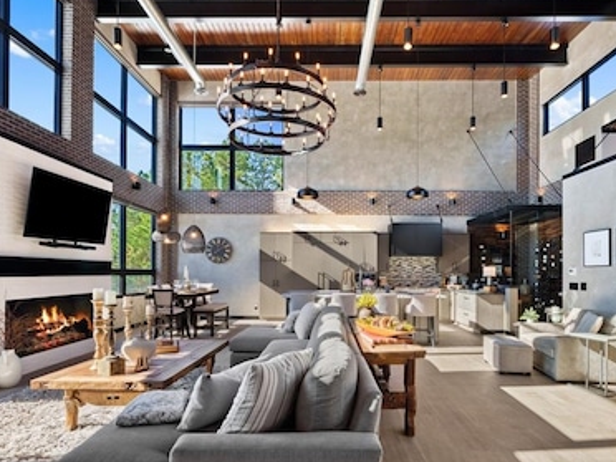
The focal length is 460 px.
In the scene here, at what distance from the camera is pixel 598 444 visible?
3361 mm

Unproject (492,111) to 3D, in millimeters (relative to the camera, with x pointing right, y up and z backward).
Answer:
(4877, 3075, -12197)

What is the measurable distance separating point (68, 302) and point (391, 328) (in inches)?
198

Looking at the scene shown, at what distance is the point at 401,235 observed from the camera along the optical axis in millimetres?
11874

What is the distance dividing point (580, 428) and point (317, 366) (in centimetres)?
288

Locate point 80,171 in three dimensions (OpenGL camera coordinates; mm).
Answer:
(-3454, 872, -7400)

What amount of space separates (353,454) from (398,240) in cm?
1020

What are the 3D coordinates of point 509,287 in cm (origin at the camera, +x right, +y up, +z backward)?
(427, -121, -945)

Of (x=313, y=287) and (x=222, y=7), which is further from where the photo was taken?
(x=313, y=287)

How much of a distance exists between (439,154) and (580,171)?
5.28m

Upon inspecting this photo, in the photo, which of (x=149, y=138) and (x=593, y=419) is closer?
(x=593, y=419)

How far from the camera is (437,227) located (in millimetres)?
11872

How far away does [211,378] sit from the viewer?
2347mm

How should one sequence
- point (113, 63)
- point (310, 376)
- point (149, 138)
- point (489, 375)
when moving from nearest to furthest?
point (310, 376)
point (489, 375)
point (113, 63)
point (149, 138)

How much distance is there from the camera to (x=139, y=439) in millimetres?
2262

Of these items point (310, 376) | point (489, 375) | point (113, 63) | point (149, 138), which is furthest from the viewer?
point (149, 138)

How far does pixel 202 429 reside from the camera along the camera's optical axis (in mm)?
2260

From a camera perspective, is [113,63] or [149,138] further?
[149,138]

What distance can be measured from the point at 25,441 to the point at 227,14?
275 inches

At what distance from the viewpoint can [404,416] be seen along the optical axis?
3.91m

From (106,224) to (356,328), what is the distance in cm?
518

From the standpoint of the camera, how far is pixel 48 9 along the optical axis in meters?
7.68

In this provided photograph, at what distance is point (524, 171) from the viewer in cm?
1183
